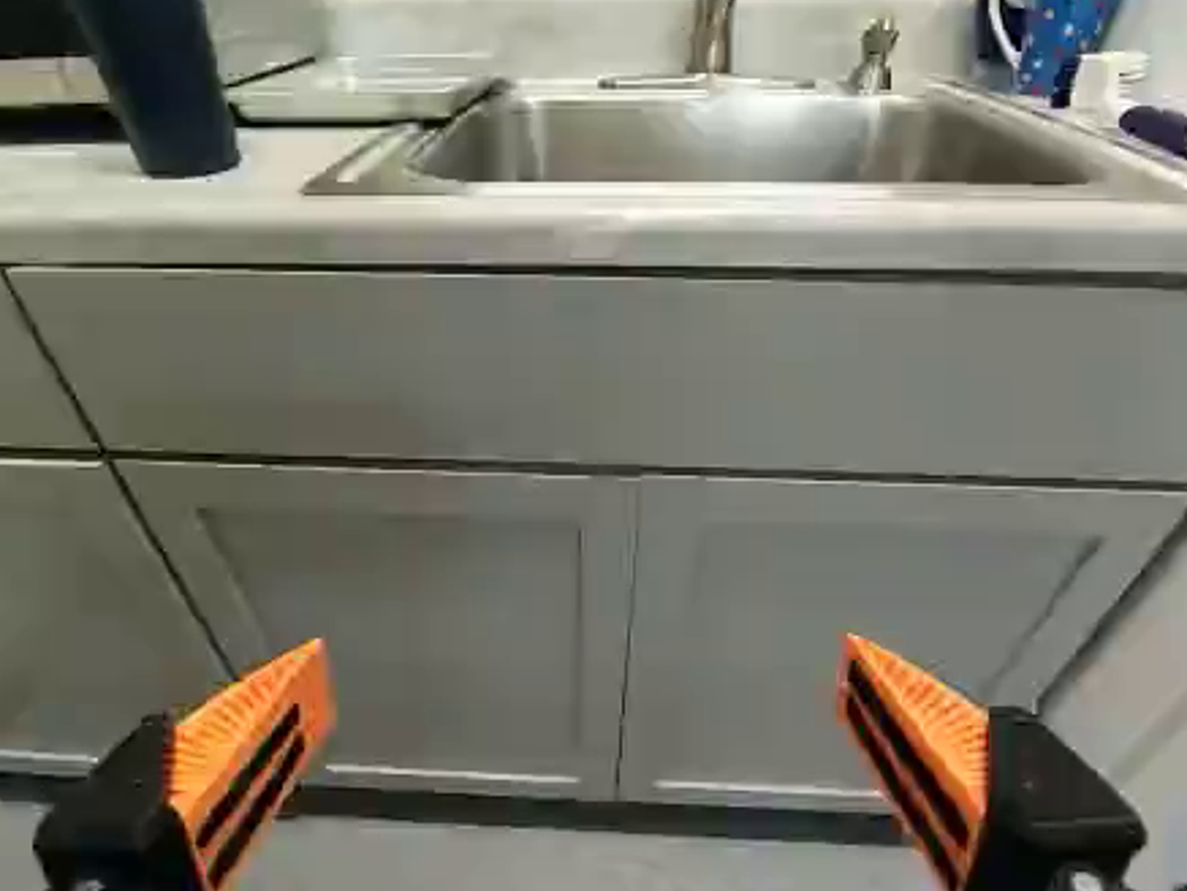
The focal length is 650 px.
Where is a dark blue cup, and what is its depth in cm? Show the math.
Pixel: (153, 36)
Edge pixels: (88, 39), (204, 10)
Apparent size = √((204 - 88)² + (39 - 10)²) = 120 px
Real size ≈ 7.7 cm
Distance from the camera = focal length · real size / apparent size = 650 · 7.7 / 120 = 41.7 cm
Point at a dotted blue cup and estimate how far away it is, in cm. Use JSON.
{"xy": [1076, 20], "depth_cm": 66.9}
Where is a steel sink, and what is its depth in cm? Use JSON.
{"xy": [759, 148], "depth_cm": 79.1}
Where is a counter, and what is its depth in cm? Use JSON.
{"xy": [582, 237], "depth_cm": 42.7}
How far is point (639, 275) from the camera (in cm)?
44.0
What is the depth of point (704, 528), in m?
0.57
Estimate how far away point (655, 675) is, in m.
0.72
